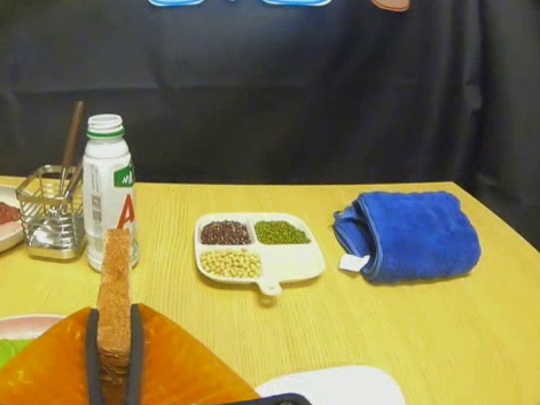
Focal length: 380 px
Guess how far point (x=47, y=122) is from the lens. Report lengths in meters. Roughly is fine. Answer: About 0.64 meters.
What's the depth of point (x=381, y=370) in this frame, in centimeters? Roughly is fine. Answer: That's 34 centimeters.
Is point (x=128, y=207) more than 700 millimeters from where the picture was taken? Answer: No
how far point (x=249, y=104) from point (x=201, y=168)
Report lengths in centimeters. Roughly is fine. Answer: Somewhere around 18 centimeters.
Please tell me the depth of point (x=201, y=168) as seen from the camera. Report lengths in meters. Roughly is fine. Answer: 0.76 meters or so.
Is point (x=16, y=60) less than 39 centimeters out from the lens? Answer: No
